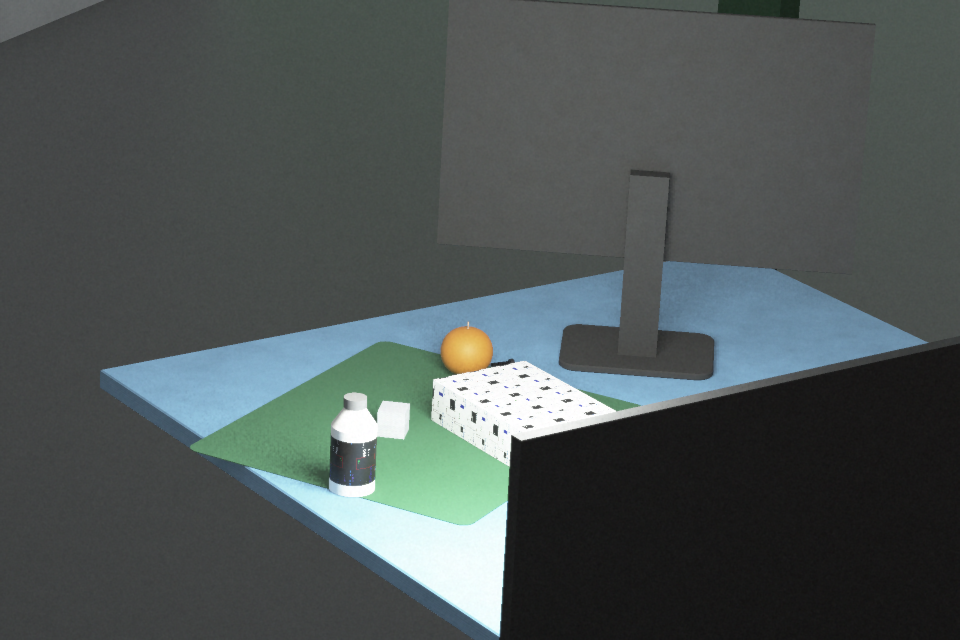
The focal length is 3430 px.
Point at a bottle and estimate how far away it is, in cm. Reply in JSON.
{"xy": [353, 449], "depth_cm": 437.1}
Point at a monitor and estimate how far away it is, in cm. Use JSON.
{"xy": [653, 151], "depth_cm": 481.7}
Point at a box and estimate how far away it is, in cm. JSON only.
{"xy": [506, 405], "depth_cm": 455.5}
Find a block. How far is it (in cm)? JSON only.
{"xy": [393, 419], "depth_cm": 457.6}
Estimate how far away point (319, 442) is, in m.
4.558
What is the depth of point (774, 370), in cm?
489.9
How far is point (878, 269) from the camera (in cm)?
748.2
